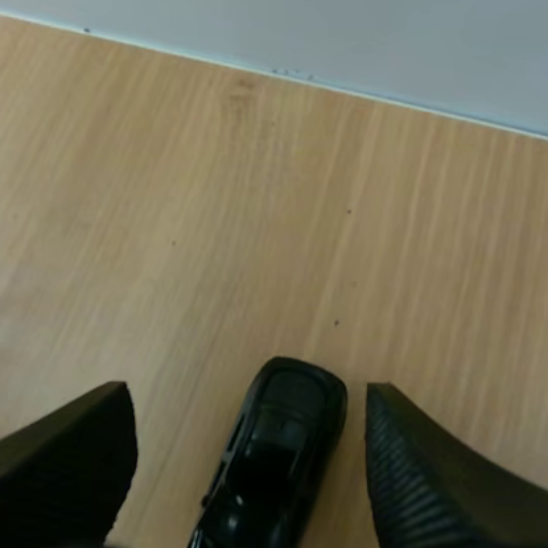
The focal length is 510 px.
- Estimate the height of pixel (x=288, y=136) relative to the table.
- 0.000 m
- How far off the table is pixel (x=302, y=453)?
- 0.020 m
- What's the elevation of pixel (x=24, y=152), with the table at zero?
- 0.000 m
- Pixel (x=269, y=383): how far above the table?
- 0.019 m
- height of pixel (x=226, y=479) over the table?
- 0.018 m
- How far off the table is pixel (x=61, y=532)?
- 0.063 m
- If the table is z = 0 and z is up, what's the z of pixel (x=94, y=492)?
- 0.052 m
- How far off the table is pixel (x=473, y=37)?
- 0.037 m
